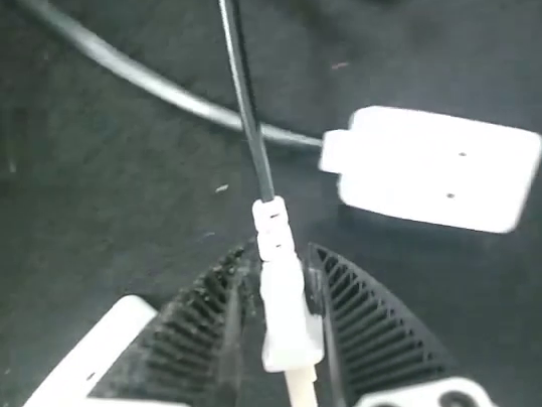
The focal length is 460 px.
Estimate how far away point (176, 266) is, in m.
0.149
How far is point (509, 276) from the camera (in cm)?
15.8
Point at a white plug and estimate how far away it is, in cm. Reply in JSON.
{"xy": [294, 343], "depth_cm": 11.9}
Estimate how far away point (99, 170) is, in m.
0.140
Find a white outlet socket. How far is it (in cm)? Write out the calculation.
Position in the image: (407, 164)
Edge pixels: (420, 220), (439, 114)
Size in the image = sqrt((439 - 420)^2 + (220 - 114)^2) = 108 px
Physical size ≈ 3.0 cm
Depth = focal length * physical size / size in the image = 460 * 3.0 / 108 = 12.8 cm
